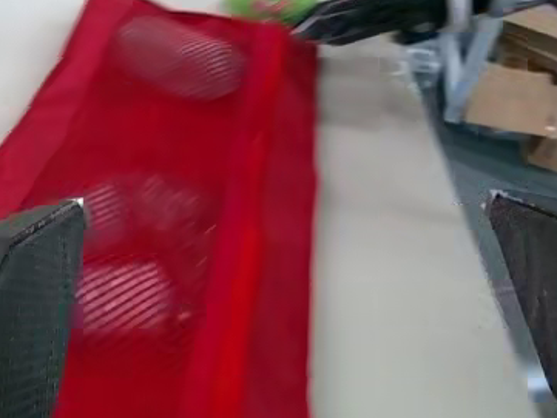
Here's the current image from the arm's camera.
Q1. I'm checking: the surface at x=551, y=215 further than 20cm from the camera? True or false?
A1. false

Q2. Need depth of the surface at x=256, y=20 from the camera.
A2. From where the picture was taken, the surface at x=256, y=20 is about 42.0cm away.

Q3. Tell me the distance from the viewpoint to the surface at x=401, y=25.
A3. The distance from the camera to the surface at x=401, y=25 is 40.1cm.

Q4. camera to the surface at x=37, y=99 distance pls
A4. The z-distance from the camera to the surface at x=37, y=99 is 34.1cm.

